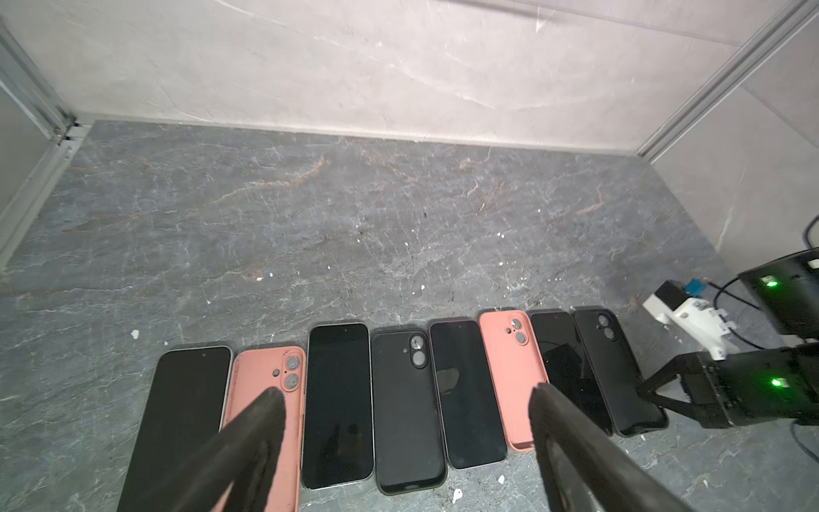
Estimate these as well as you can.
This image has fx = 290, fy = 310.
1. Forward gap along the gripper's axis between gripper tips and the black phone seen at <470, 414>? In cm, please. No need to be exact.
15 centimeters.
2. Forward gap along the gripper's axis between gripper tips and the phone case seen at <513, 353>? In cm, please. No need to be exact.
22 centimeters.
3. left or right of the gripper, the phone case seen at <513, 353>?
Right.
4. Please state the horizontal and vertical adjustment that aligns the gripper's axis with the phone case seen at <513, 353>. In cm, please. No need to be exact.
Right 14 centimeters; down 21 centimeters.
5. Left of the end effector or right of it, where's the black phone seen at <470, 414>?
Right.
